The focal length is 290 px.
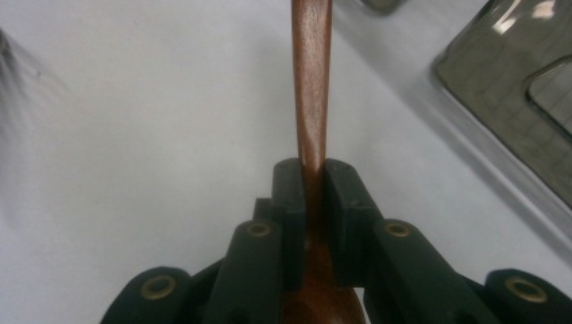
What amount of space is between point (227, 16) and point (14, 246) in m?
0.156

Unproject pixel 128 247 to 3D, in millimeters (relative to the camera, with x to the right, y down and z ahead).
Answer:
(-75, 41, 139)

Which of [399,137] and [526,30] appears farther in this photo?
[399,137]

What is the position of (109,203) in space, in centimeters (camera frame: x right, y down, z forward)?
(-8.6, 2.0, 14.3)

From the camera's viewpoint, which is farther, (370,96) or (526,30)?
(370,96)

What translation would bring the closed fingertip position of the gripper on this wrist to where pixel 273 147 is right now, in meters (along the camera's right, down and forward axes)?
(-0.015, -0.014, 0.038)

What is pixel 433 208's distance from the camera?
0.146m

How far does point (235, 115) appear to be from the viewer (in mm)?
153

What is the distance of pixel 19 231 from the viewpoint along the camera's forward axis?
0.139 m

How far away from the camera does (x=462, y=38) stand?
0.132 m

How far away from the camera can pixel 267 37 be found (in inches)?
6.35

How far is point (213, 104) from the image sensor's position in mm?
153

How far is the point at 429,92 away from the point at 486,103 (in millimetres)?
27

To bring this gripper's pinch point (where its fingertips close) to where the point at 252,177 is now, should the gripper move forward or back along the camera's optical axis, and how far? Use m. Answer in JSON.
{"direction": "forward", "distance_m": 0.035}

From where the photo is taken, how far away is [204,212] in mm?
143

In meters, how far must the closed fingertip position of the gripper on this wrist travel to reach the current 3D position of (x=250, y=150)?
0.047

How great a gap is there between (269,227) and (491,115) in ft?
0.443

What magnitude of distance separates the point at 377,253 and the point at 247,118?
10.5 cm

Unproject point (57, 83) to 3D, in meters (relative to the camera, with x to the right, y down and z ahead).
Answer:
(-0.120, -0.042, 0.153)

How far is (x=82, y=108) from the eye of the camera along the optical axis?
15.1 centimetres

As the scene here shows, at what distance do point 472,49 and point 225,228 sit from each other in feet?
0.460

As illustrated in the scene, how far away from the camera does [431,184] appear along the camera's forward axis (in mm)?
148

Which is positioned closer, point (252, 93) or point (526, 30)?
point (526, 30)

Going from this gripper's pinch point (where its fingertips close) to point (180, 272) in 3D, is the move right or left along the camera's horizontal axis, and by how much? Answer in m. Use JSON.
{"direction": "left", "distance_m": 0.030}

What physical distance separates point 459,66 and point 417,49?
0.029 meters
